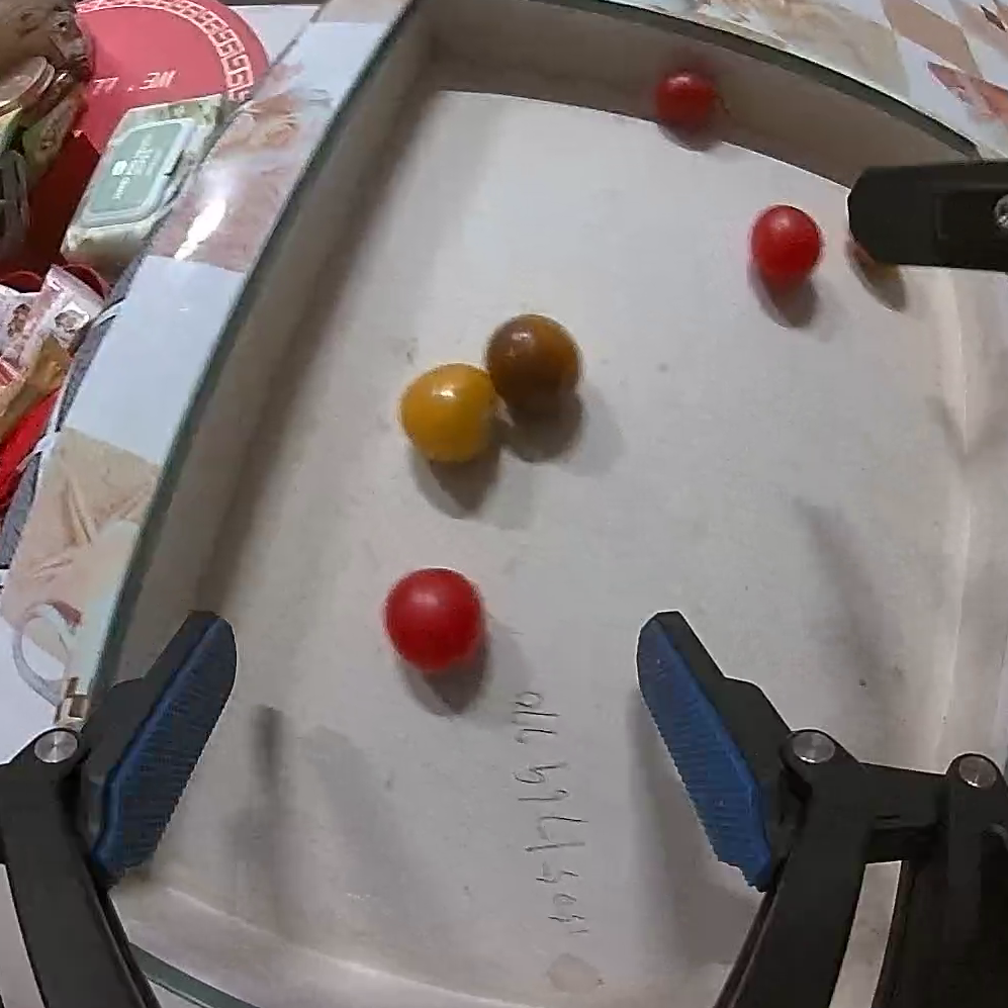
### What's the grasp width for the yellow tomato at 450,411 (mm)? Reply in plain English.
A grasp on the yellow tomato at 450,411 requires a jaw opening of about 22 mm.

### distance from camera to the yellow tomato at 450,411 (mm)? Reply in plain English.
The yellow tomato at 450,411 has a depth from the camera of 134 mm.

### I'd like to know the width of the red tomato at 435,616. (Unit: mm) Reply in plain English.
The width of the red tomato at 435,616 is 20 mm.

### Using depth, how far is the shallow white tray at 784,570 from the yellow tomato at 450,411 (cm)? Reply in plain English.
The real-world distance between the shallow white tray at 784,570 and the yellow tomato at 450,411 is approximately 9.2 cm.

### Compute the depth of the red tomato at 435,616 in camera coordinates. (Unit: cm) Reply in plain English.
Measured from the camera, the red tomato at 435,616 is 12.2 cm away.

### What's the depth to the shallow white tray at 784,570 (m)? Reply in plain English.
The estimated depth of the shallow white tray at 784,570 from the camera is 0.136 m.

